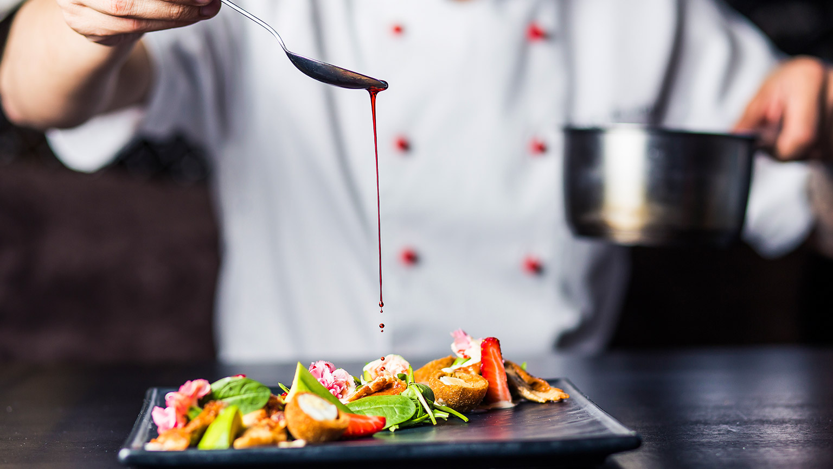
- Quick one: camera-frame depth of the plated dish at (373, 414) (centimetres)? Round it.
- roughly 69 centimetres
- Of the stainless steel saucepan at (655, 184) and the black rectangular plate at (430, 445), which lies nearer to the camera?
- the black rectangular plate
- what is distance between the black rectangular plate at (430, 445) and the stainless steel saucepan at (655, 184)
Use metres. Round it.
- roughly 0.38 metres
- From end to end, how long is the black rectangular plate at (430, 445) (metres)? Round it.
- roughly 0.28 metres
